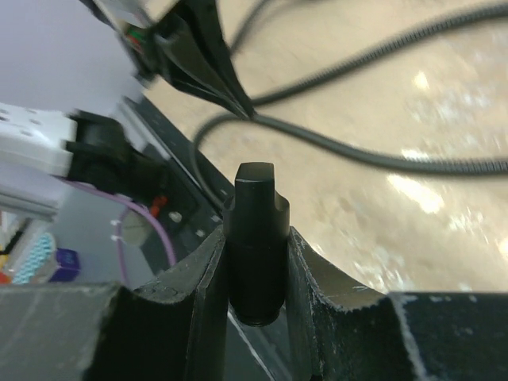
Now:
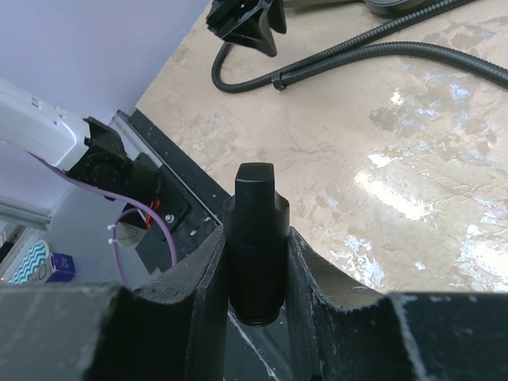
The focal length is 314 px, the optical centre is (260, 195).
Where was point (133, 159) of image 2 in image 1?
[139, 150]
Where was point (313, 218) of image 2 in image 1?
[334, 223]
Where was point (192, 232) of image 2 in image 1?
[198, 232]
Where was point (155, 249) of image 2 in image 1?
[161, 249]
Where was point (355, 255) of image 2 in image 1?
[384, 269]
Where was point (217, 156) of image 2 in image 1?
[228, 149]
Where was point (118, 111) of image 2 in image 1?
[123, 97]
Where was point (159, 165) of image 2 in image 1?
[166, 157]
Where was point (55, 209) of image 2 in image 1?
[61, 200]
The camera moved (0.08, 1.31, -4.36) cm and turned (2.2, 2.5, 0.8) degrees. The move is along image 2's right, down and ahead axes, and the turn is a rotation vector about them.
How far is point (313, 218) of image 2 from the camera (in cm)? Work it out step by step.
In image 1: (334, 223)
Lens distortion: small
Corrected for the turn = (334, 223) rotated by (-2.2, -2.5, -0.8) degrees = (320, 234)
Disparity in y = 234 - 218 = 16 px
Pixels from centre = 234 - 195 = 39 px
Depth = (focal length * move down - pixels from centre * move ahead) / disparity = (314 * 1.31 - 39 * (-4.36)) / 16 = (411.34 - (-170.04)) / 16 = 581.38 / 16 = 36.3 cm
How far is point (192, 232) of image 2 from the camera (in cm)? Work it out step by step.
In image 1: (198, 232)
Lens distortion: small
Corrected for the turn = (198, 232) rotated by (-2.2, -2.5, -0.8) degrees = (184, 246)
Disparity in y = 246 - 232 = 14 px
Pixels from centre = 246 - 195 = 51 px
Depth = (focal length * move down - pixels from centre * move ahead) / disparity = (314 * 1.31 - 51 * (-4.36)) / 14 = (411.34 - (-222.36)) / 14 = 633.7 / 14 = 45.3 cm
